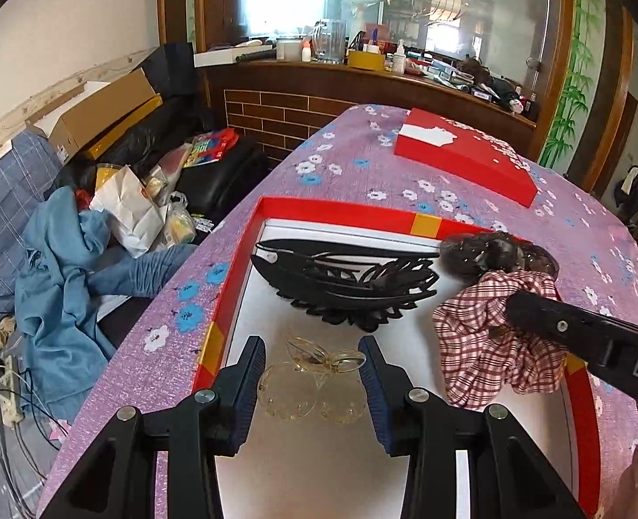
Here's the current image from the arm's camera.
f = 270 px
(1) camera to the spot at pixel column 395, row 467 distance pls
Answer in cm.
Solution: around 10.8 cm
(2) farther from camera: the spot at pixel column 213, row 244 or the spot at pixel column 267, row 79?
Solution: the spot at pixel column 267, row 79
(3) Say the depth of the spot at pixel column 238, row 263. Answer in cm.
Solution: around 16.9 cm
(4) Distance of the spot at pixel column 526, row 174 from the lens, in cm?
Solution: around 34.4 cm
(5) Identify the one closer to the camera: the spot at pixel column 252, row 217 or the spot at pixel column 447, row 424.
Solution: the spot at pixel column 447, row 424
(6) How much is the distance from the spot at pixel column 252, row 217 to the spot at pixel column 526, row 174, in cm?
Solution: around 44.1 cm
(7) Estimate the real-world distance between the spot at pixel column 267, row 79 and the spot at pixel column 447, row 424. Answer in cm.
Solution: around 98.7 cm
